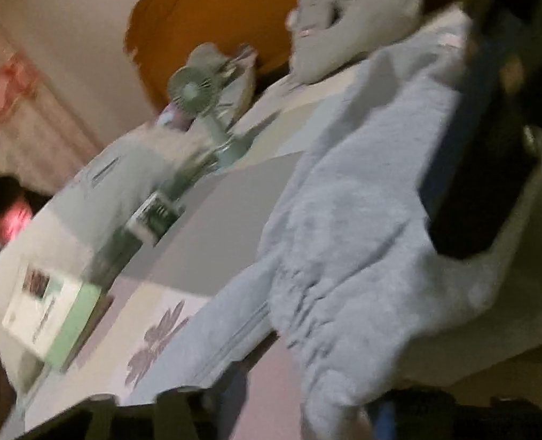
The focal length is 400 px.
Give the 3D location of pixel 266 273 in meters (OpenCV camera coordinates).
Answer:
(-0.004, 0.038, 0.281)

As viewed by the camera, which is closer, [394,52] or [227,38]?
[394,52]

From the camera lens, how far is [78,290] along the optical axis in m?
0.657

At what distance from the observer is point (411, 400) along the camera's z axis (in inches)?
3.73

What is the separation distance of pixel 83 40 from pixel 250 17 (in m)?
1.433

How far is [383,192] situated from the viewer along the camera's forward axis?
17.9cm

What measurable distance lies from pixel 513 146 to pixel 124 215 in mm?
764

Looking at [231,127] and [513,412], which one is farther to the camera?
[231,127]

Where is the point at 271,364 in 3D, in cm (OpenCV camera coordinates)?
(0.0, 9.5, 25.2)

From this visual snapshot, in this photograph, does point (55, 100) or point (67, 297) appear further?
point (55, 100)

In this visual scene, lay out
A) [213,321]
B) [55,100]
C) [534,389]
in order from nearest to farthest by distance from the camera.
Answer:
[534,389], [213,321], [55,100]

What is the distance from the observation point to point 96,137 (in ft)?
7.770

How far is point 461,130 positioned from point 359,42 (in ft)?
2.168

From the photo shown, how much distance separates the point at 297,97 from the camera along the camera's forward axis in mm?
793

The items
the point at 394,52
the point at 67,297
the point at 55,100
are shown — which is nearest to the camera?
the point at 394,52

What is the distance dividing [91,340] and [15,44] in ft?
8.070

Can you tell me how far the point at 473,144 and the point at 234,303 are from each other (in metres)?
0.235

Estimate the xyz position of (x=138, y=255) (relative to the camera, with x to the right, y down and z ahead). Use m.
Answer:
(-0.255, 0.063, 0.732)

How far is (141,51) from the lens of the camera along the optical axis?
1.582 metres

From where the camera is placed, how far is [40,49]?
2.159 m

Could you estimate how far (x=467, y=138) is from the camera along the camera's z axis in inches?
3.10

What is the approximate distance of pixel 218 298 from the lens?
1.004ft

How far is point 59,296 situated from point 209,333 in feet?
1.685
